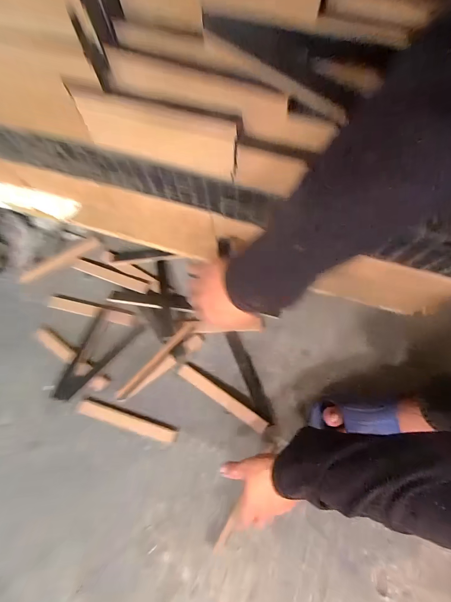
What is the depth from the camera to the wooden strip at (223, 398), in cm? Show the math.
Edges: (180, 365), (266, 428)
True size across the line of sight ≈ 18.6 cm
Size in the image = √((266 − 180)² + (428 − 365)²) = 107 px
Focal length ≈ 290 px
Distance = focal length × true size ÷ size in the image = 290 × 18.6 ÷ 107 = 50.4 cm
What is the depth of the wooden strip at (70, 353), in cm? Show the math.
Edges: (38, 329), (104, 387)
True size across the line of sight ≈ 16.2 cm
Size in the image = √((104 − 38)² + (387 − 329)²) = 88 px
Distance = focal length × true size ÷ size in the image = 290 × 16.2 ÷ 88 = 53.4 cm
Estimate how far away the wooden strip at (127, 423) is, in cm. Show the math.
Edges: (79, 403), (176, 437)
True size across the line of sight ≈ 17.5 cm
Size in the image = √((176 − 79)² + (437 − 403)²) = 103 px
Distance = focal length × true size ÷ size in the image = 290 × 17.5 ÷ 103 = 49.3 cm
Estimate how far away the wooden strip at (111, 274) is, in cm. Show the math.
Edges: (76, 262), (150, 288)
True size across the line of sight ≈ 15.7 cm
Size in the image = √((150 − 76)² + (288 − 262)²) = 78 px
Distance = focal length × true size ÷ size in the image = 290 × 15.7 ÷ 78 = 58.4 cm
